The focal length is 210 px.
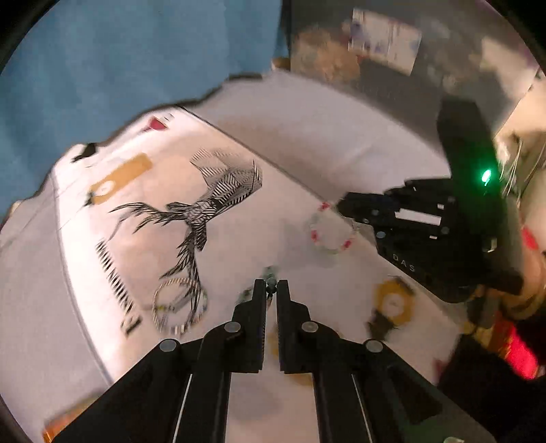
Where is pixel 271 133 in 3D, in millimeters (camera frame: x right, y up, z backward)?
(0, 166, -328)

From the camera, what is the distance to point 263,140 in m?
0.32

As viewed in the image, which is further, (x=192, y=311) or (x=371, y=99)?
(x=371, y=99)

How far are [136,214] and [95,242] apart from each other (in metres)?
0.07

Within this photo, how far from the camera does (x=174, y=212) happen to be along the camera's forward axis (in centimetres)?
23.6

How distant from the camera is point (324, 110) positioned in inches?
15.40

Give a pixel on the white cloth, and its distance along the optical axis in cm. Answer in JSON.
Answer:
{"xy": [239, 136], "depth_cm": 31.9}

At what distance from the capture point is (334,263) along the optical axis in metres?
0.21

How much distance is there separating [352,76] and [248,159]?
1.235 feet

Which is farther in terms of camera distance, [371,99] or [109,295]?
[371,99]

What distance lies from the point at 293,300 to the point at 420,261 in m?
0.12

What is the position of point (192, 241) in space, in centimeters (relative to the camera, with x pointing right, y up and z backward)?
(-8.6, -1.1, -21.8)

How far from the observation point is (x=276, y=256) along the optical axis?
0.22 metres

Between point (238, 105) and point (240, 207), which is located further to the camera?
point (238, 105)

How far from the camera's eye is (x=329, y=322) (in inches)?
7.20

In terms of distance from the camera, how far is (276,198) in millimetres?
255

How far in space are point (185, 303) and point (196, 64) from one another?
0.41 m

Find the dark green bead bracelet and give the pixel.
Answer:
(270, 280)

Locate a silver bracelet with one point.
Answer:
(179, 305)

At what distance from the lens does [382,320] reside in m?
0.18
